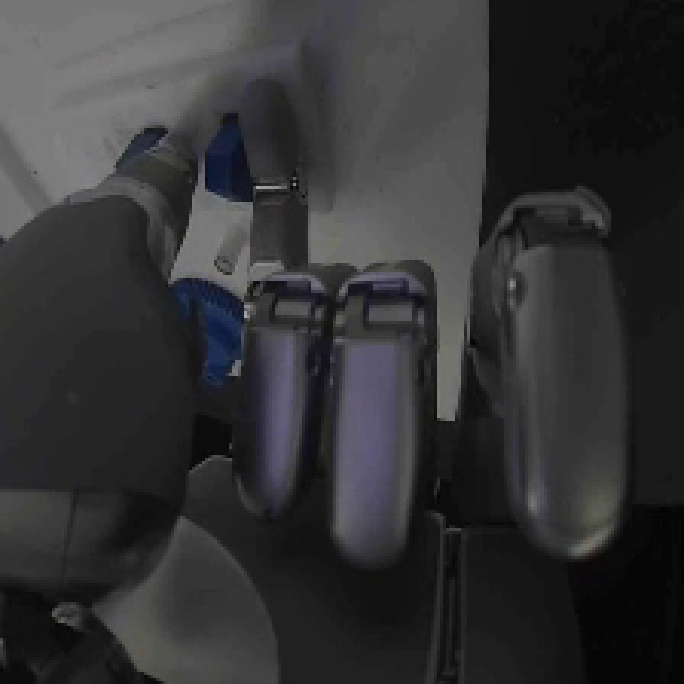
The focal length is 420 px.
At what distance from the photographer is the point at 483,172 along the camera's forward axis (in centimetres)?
12.9

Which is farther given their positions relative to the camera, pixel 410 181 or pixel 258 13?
pixel 410 181

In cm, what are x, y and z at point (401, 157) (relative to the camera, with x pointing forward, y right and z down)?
(13.0, 2.1, -4.7)

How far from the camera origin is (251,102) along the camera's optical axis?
0.360 feet

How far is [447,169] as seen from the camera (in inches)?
5.11

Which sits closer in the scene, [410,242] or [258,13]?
[258,13]

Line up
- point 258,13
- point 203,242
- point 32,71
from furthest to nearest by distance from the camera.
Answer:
point 203,242 > point 32,71 > point 258,13

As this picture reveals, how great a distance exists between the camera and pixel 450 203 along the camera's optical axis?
140mm

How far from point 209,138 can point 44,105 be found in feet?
0.299

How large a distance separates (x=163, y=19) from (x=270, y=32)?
3.2 centimetres

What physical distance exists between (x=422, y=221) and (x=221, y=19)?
89mm

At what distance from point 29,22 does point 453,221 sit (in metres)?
0.166

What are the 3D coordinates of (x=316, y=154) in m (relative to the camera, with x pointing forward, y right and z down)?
(0.125, -0.007, -0.047)

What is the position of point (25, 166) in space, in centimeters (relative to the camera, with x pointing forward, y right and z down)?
(17.4, -17.3, -7.3)

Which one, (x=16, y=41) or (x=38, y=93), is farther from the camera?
(x=38, y=93)

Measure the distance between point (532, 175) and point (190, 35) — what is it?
0.385 ft

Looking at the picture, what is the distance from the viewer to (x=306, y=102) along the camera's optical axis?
0.111 metres

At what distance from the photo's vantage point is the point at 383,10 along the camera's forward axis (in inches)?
3.72

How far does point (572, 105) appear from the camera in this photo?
108 millimetres

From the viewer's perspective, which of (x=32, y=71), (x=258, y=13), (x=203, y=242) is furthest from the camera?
(x=203, y=242)

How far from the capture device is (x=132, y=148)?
0.419 feet

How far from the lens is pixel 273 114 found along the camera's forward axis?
0.111m

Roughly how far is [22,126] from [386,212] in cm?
17.8
